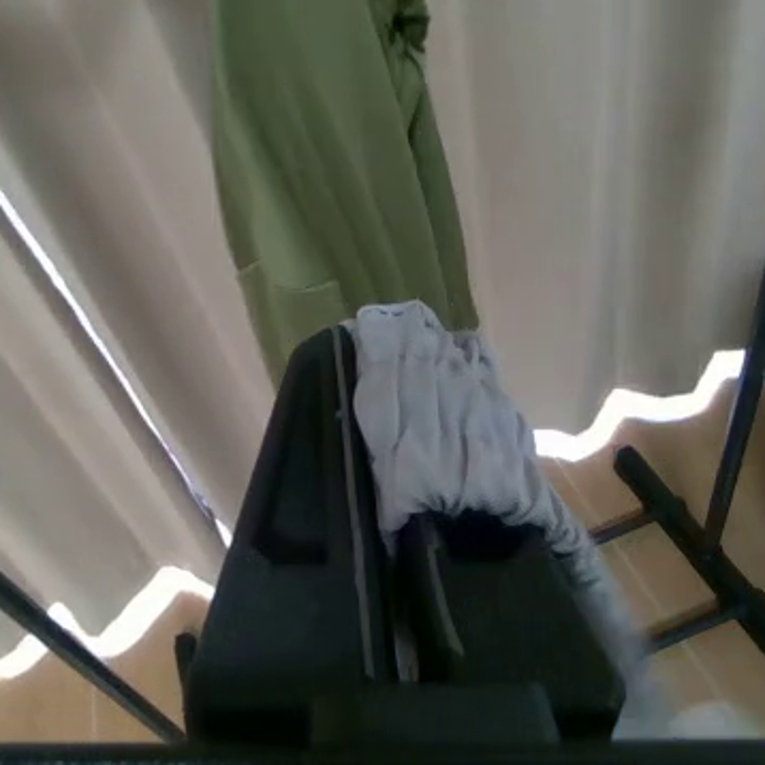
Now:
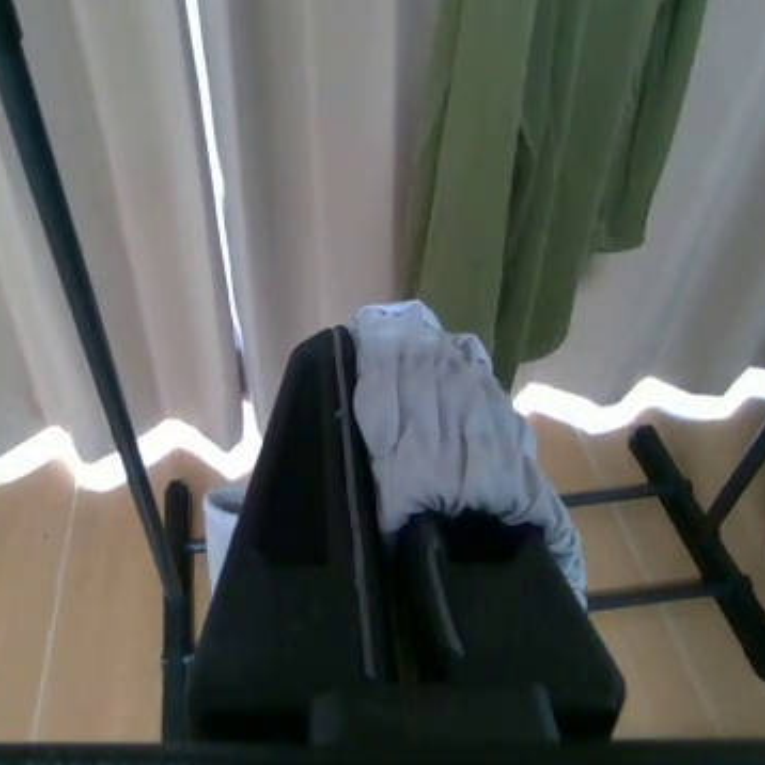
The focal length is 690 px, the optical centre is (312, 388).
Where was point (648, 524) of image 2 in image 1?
[652, 555]
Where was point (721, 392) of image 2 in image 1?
[690, 387]
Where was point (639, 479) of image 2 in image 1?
[633, 505]
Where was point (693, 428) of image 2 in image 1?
[674, 429]
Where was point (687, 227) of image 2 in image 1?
[594, 265]
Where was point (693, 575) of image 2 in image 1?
[709, 599]
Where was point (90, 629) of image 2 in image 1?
out of view
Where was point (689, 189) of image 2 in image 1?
[581, 234]
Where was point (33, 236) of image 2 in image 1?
out of view
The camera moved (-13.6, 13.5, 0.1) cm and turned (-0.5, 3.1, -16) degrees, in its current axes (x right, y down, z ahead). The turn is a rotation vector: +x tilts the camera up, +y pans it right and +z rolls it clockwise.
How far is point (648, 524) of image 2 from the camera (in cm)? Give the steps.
Match in image 1: (652, 555)
Lens distortion: small
Without the rotation = (652, 555) rotated by (0.5, -3.1, 16) degrees = (550, 625)
Shift in y = 625 - 524 = 101 px
Pixels from centre = 625 - 388 = 237 px
Depth = (focal length * move down - pixels from centre * move ahead) / shift = (690 * 13.5 - 237 * 0.1) / 101 = (9315 - 23.7) / 101 = 9291.3 / 101 = 92.0 cm
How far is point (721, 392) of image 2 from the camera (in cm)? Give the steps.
Match in image 1: (690, 387)
Lens distortion: small
Without the rotation = (690, 387) rotated by (0.5, -3.1, 16) degrees = (630, 477)
Shift in x = 630 - 721 = -91 px
Pixels from centre = 630 - 312 = 318 px
Depth = (focal length * move right - pixels from centre * move ahead) / shift = (690 * (-13.6) - 318 * 0.1) / (-91) = (-9384 - 31.8) / (-91) = -9415.8 / (-91) = 103.5 cm
